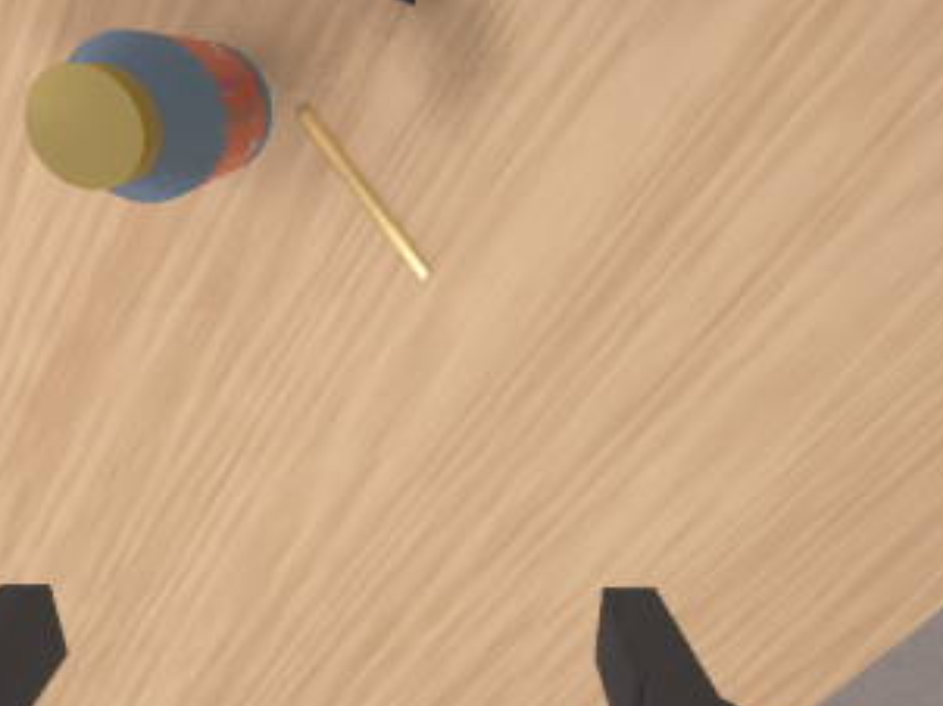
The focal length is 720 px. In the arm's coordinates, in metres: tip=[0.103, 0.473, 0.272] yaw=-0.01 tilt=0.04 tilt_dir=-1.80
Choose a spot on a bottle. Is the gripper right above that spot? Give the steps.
Bottle: pixel (148, 114)
Going straight down, the gripper lands at: (393, 298)
Offset right in the image ~ -0.055 m
Offset up in the image ~ 0.079 m
Image right, in the arm's axes = (cos(yaw), sin(yaw)) = (cos(-0.01), sin(-0.01)) = (1.000, -0.010)
Image up, in the arm's axes = (-sin(yaw), cos(yaw)) = (0.010, 1.000)
Move = offset right * image right + offset up * image up = -0.055 * (1.000, -0.010) + 0.079 * (0.010, 1.000) = (-0.054, 0.080) m
Goal = tip + move = (0.103, 0.473) + (-0.054, 0.080) = (0.049, 0.553) m
Distance to move = sqrt((-0.054)**2 + 0.080**2) = 0.097 m
Lined up (within 0.02 m)? 0.097 >= 0.02, so no
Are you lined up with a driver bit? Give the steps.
Driver bit: pixel (363, 192)
Going straight down, the gripper lands at: (393, 298)
Offset right in the image ~ -0.010 m
Offset up in the image ~ 0.045 m
Image right, in the arm's axes = (cos(yaw), sin(yaw)) = (cos(-0.01), sin(-0.01)) = (1.000, -0.010)
Image up, in the arm's axes = (-sin(yaw), cos(yaw)) = (0.010, 1.000)
Move = offset right * image right + offset up * image up = -0.010 * (1.000, -0.010) + 0.045 * (0.010, 1.000) = (-0.010, 0.045) m
Goal = tip + move = (0.103, 0.473) + (-0.010, 0.045) = (0.093, 0.518) m
Distance to move = sqrt((-0.010)**2 + 0.045**2) = 0.046 m
Lined up (within 0.02 m)? 0.046 >= 0.02, so no
